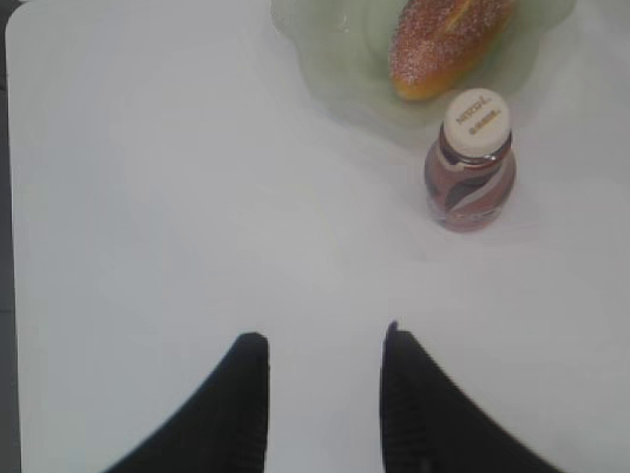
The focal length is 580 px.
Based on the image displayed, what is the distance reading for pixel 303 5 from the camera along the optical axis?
0.45 meters

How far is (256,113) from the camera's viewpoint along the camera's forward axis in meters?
0.49

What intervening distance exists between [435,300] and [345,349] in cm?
7.8

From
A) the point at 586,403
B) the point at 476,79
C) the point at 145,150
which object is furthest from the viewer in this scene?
the point at 145,150

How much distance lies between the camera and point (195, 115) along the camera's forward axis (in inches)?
19.83

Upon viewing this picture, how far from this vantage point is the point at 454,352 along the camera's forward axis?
1.393 ft

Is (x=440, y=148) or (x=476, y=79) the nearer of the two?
(x=440, y=148)

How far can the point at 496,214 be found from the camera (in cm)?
41.7

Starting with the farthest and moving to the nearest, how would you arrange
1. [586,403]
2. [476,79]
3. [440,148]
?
[476,79] → [586,403] → [440,148]

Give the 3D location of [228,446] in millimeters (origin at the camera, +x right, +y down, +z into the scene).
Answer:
(-11, 28, 78)

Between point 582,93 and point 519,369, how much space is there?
8.26 inches

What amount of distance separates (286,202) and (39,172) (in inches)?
9.26

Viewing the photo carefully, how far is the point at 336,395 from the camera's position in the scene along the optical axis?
438 millimetres

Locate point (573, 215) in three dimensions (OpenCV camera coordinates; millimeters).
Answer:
(187, -16, 423)

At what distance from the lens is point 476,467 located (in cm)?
7.4

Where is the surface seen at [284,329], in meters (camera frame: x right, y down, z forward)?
(-0.023, 0.073, 0.455)

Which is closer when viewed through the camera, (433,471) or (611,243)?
(433,471)

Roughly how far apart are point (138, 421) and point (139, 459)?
1.405 feet

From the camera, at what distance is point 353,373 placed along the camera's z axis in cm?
43.8

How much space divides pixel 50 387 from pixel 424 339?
1.022 feet

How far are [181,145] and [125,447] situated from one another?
0.823 ft

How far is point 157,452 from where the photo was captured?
0.252 ft
